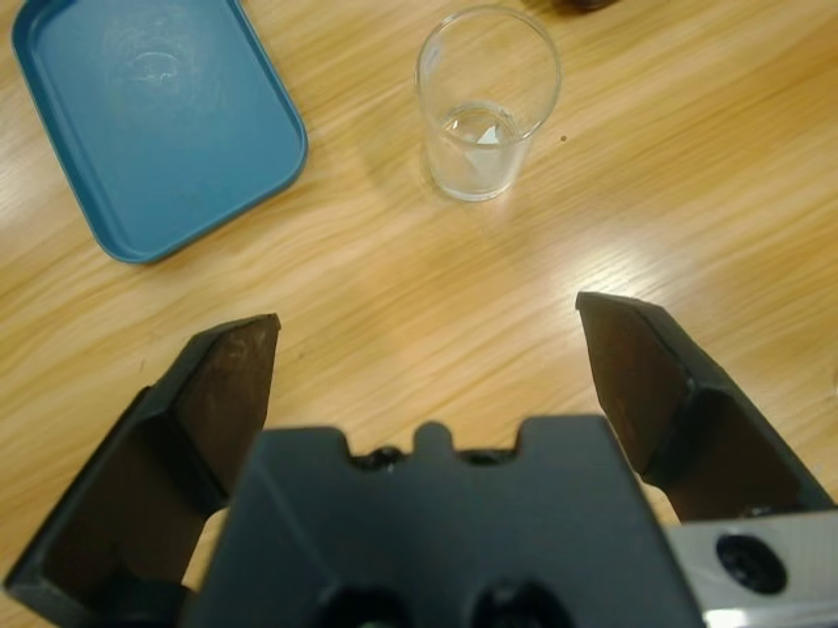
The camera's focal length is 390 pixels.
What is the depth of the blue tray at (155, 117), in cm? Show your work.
Physical size: about 17.8 cm
Edges: (53, 148), (263, 49)
Size in the image = sqrt((263 - 53)^2 + (148 - 49)^2) = 232 px
Distance from the camera = focal length * physical size / size in the image = 390 * 17.8 / 232 = 29.9 cm
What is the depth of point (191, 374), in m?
0.08
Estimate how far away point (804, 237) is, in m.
0.26
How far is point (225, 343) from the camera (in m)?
0.09
